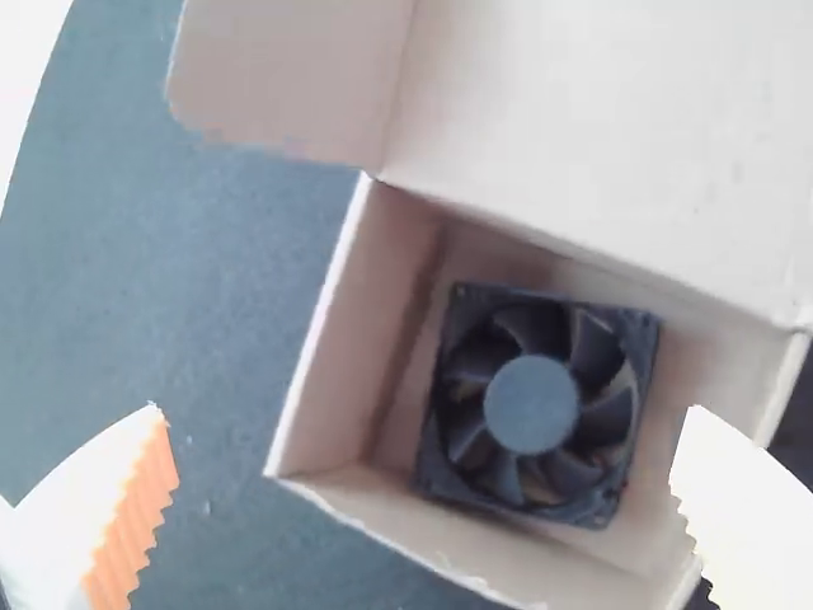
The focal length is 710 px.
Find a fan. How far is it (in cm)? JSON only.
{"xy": [532, 408], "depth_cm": 26.6}
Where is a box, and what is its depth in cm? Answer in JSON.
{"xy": [337, 369], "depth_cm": 29.4}
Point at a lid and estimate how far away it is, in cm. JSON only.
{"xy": [611, 139], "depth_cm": 22.0}
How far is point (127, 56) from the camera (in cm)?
45.4
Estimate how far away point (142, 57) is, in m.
0.447
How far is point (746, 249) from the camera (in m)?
0.205
